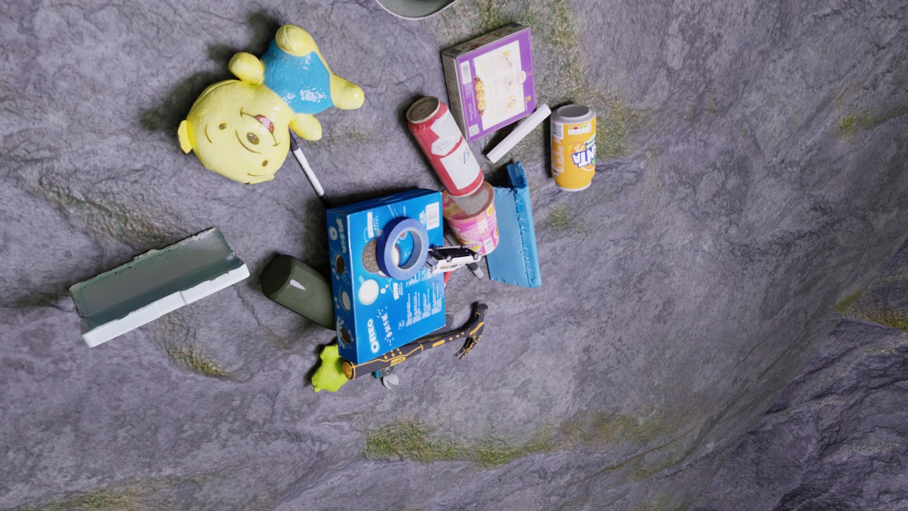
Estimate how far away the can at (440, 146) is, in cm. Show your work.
Edges: (417, 100), (473, 192)
Actual size ≈ 17.0 cm
Size in the image = √((473 − 417)² + (192 − 100)²) = 108 px
Focal length ≈ 650 px
Distance = focal length × actual size ÷ size in the image = 650 × 17.0 ÷ 108 = 102.3 cm
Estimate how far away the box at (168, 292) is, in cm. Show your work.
Edges: (82, 335), (244, 262)
Actual size ≈ 22.2 cm
Size in the image = √((244 − 82)² + (335 − 262)²) = 178 px
Distance = focal length × actual size ÷ size in the image = 650 × 22.2 ÷ 178 = 81.1 cm
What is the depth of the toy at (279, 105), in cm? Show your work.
Edges: (183, 152), (315, 43)
Actual size ≈ 21.7 cm
Size in the image = √((315 − 183)² + (152 − 43)²) = 171 px
Distance = focal length × actual size ÷ size in the image = 650 × 21.7 ÷ 171 = 82.5 cm
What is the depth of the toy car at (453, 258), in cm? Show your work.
Edges: (426, 258), (481, 259)
Actual size ≈ 8.8 cm
Size in the image = √((481 − 426)² + (259 − 258)²) = 55 px
Distance = focal length × actual size ÷ size in the image = 650 × 8.8 ÷ 55 = 104.0 cm
